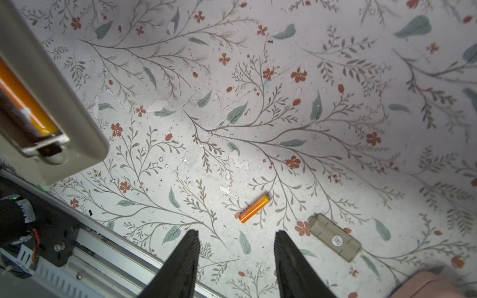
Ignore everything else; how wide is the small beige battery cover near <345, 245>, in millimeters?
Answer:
Probably around 24 mm.
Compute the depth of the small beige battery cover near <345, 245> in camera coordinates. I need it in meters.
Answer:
I'd say 0.189 m.
